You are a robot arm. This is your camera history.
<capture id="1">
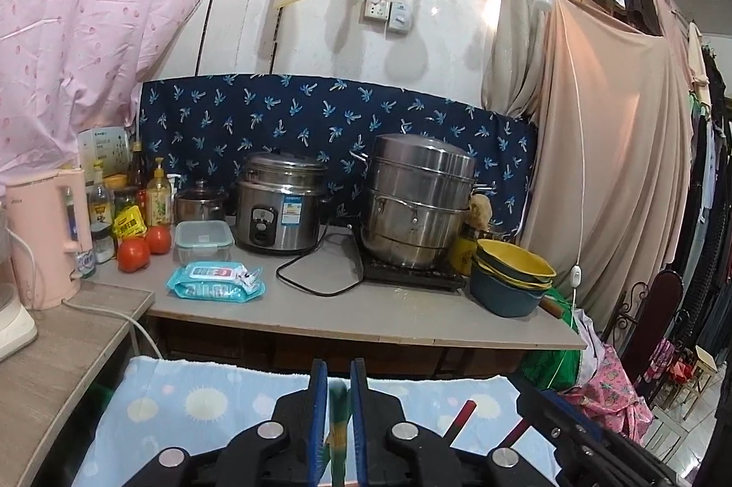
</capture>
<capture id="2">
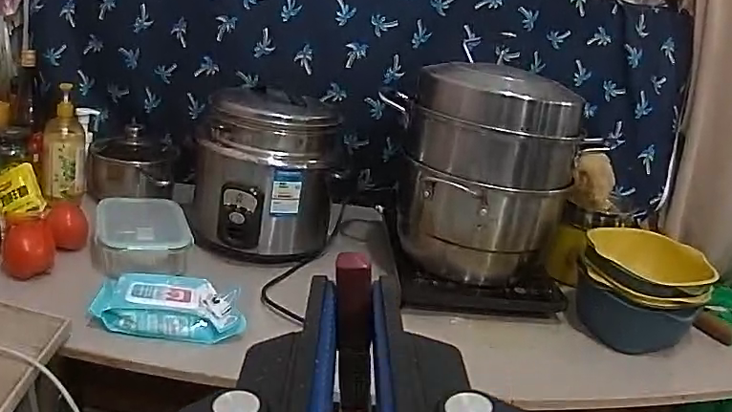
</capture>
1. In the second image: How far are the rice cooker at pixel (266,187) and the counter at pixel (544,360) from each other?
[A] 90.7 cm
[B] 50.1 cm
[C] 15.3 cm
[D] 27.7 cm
B
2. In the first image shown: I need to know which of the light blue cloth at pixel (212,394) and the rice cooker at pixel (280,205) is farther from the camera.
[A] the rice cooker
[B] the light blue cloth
A
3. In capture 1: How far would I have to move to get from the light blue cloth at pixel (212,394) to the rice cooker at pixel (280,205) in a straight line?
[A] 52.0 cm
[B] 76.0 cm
A
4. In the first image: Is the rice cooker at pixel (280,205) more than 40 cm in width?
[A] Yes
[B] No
B
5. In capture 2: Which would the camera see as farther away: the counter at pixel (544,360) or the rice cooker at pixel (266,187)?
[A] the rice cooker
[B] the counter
A
